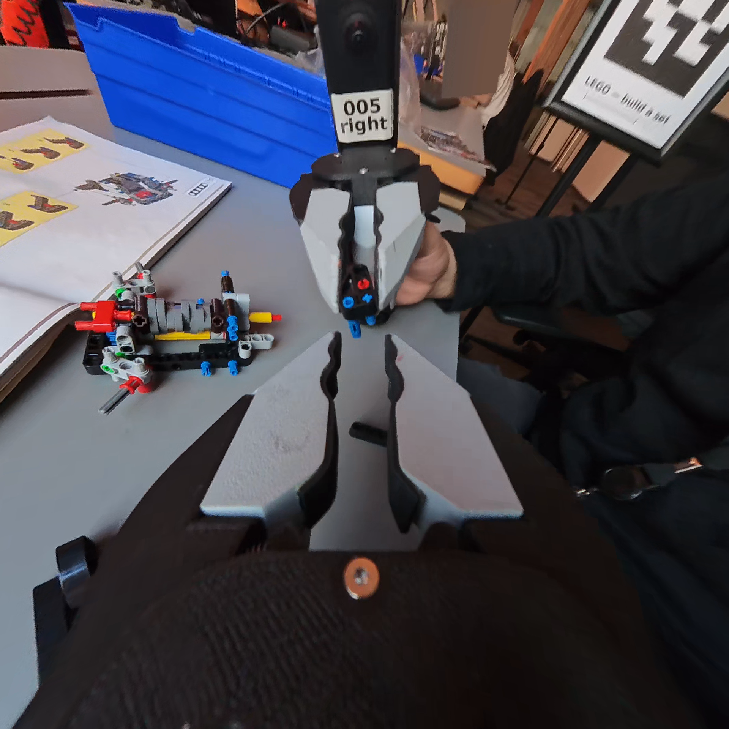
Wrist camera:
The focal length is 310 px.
Between the worktop @ column 236, row 244 and the spot at pixel column 706, row 637, the more distant from the lens is the worktop @ column 236, row 244.
The z-distance from the camera to the booklet @ column 98, row 197 is 27.8 centimetres.
The real-world distance between the worktop @ column 236, row 244 and the booklet @ column 98, row 197 is approximately 12.2 centimetres.
The spot at pixel column 660, row 611 lies at roughly 20.4 centimetres from the camera.
Of the spot at pixel column 66, row 525 and the spot at pixel column 653, row 67, the one nearer the lens is the spot at pixel column 66, row 525.
